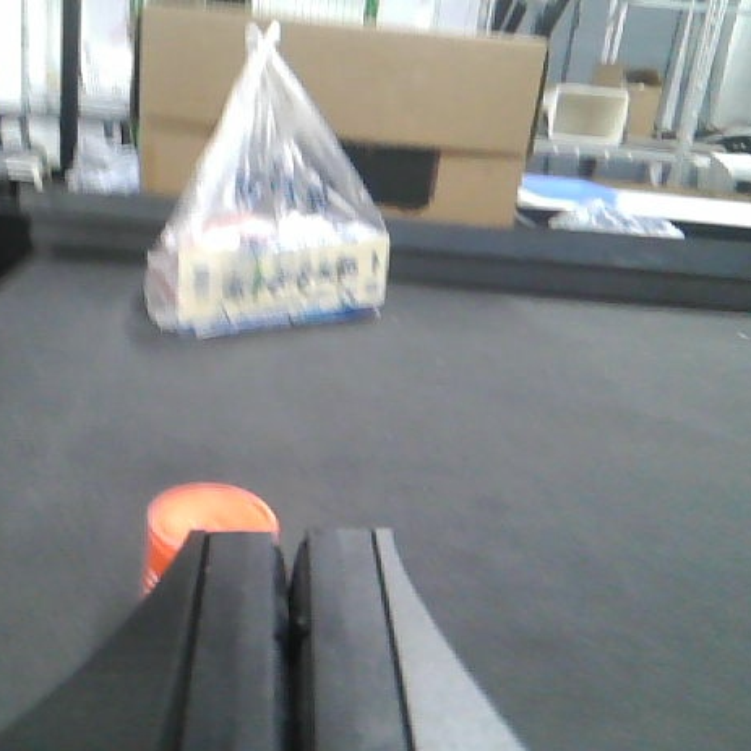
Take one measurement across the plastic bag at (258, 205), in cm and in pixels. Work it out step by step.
Physical size ≈ 22.8 cm
Edge pixels: (241, 71), (274, 324)
Size in pixels = √((274 − 241)² + (324 − 71)²) = 255 px
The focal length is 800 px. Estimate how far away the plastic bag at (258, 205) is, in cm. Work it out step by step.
Depth = focal length × physical size / size in pixels = 800 × 22.8 / 255 = 71.5 cm
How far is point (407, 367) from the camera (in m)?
0.671
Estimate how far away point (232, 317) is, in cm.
70.0
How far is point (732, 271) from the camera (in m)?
0.947
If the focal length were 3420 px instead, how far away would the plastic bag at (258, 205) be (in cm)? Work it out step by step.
Depth = focal length × physical size / size in pixels = 3420 × 22.8 / 255 = 305.8 cm
